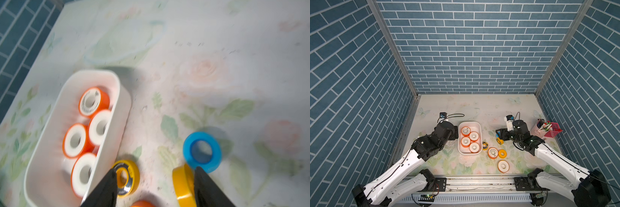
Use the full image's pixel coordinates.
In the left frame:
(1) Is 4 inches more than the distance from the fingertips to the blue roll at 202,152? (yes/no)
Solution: No.
